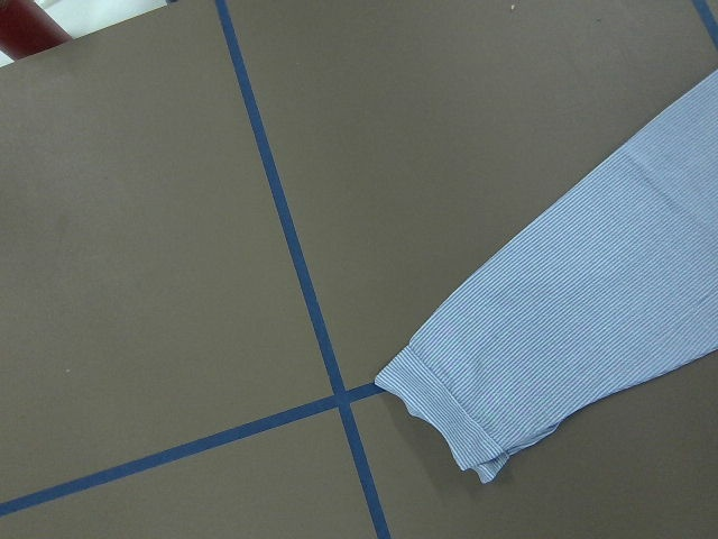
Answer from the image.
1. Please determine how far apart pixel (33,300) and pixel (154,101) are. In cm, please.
Roughly 20.9 cm in a straight line.
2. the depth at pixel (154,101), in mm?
484 mm.
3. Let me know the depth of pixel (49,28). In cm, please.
Close to 55.3 cm.
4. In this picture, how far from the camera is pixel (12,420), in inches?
Looks like 17.5 in.
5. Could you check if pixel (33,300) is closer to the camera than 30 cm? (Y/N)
N
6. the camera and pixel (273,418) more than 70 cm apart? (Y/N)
N
